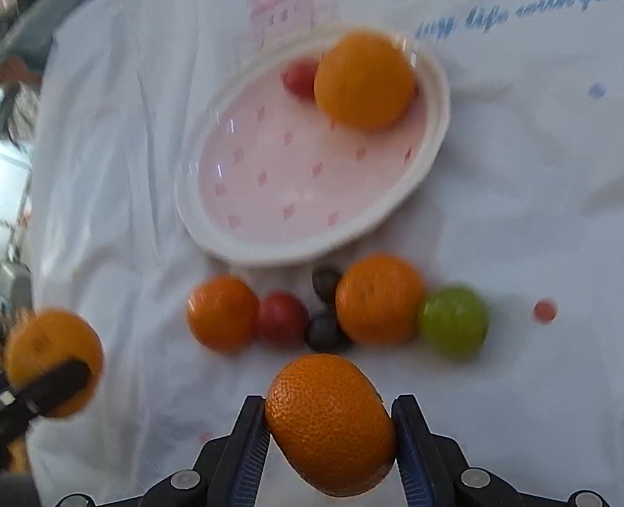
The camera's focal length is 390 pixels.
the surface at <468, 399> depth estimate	149 millimetres
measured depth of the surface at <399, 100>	211 millimetres
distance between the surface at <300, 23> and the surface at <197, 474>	357 millimetres
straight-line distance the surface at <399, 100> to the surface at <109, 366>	273 millimetres
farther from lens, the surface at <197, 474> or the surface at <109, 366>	the surface at <109, 366>
